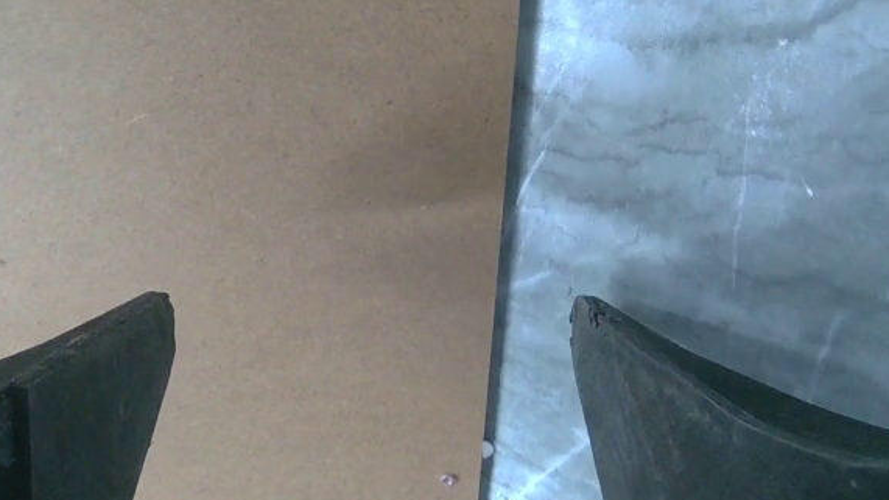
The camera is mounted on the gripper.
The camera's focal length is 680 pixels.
Only counting the approach direction, the plain brown board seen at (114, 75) is forward of the fingertip plane by 5.7 cm.
The lateral move that lines the hand up with the plain brown board is 6.6 cm to the left.
